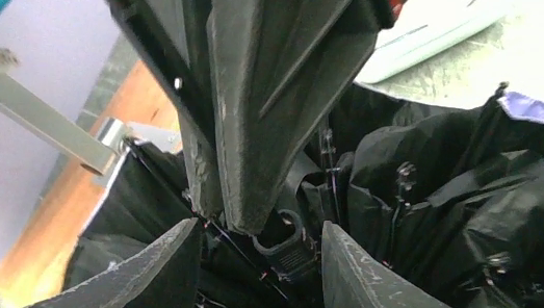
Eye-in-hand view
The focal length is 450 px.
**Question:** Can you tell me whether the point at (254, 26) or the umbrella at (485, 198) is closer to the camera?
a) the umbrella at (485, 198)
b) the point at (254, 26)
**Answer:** b)

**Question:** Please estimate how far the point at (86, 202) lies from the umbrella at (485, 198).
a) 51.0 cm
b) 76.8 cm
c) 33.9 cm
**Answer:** a)

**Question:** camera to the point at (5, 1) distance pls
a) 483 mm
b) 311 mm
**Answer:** b)

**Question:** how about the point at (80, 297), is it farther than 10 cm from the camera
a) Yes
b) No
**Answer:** b)

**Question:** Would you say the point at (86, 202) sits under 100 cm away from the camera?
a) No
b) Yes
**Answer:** b)

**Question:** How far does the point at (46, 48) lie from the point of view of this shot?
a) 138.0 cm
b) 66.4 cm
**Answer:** b)

